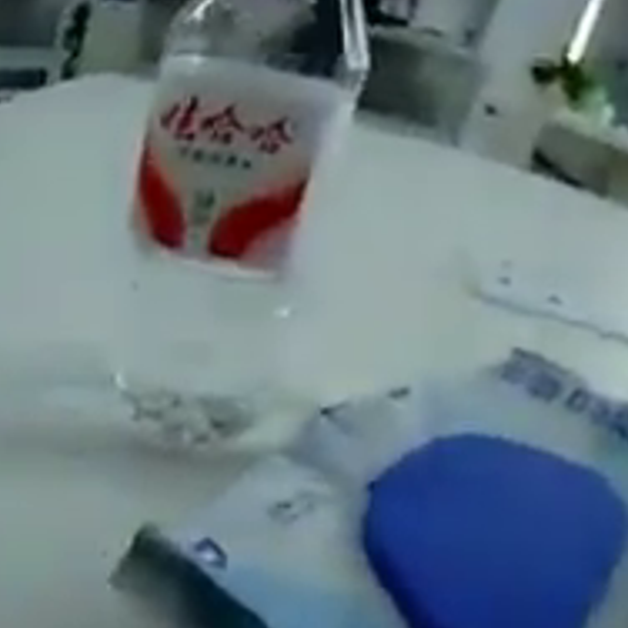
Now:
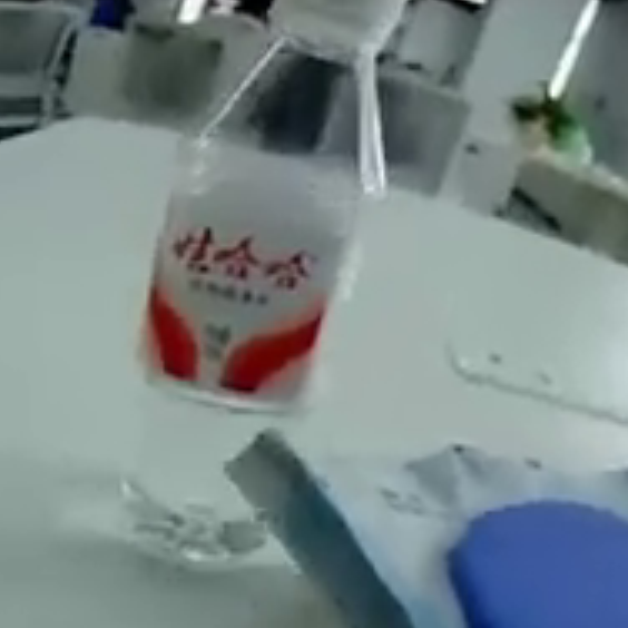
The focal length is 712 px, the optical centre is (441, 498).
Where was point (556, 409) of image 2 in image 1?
[563, 329]
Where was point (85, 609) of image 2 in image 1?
[70, 485]
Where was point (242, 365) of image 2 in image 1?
[228, 230]
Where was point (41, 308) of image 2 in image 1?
[48, 232]
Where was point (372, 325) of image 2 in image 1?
[379, 250]
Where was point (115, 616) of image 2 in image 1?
[100, 491]
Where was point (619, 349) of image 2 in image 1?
out of view
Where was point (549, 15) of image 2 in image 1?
out of view
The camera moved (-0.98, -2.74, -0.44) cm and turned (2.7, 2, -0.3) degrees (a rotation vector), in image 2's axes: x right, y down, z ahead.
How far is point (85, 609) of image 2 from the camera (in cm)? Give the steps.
In image 1: (70, 485)
Lens distortion: too large to triangulate
Depth ≈ 18.3 cm
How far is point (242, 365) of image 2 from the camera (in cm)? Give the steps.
In image 1: (228, 230)
Lens distortion: too large to triangulate
Depth ≈ 17.3 cm
